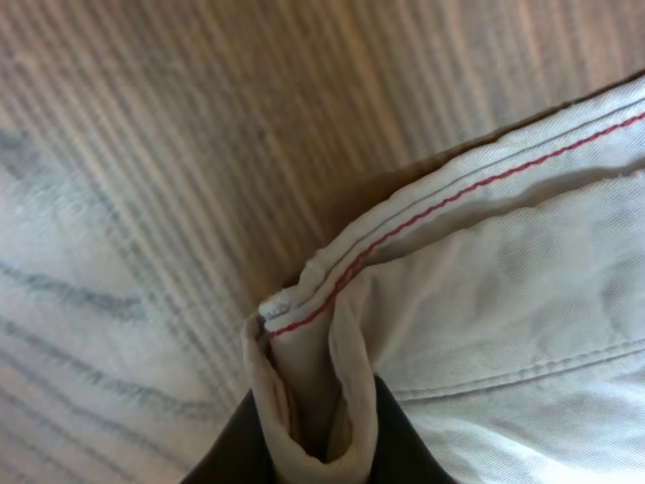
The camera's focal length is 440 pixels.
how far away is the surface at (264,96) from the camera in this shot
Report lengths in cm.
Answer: About 8 centimetres.
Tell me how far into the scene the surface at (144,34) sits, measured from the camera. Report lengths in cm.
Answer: About 8 centimetres.
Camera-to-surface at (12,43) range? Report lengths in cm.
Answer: About 8 centimetres.
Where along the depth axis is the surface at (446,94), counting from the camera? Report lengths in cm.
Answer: About 8 centimetres.
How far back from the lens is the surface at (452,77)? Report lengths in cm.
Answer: About 8 centimetres.
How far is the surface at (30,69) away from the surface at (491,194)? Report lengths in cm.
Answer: About 9 centimetres.
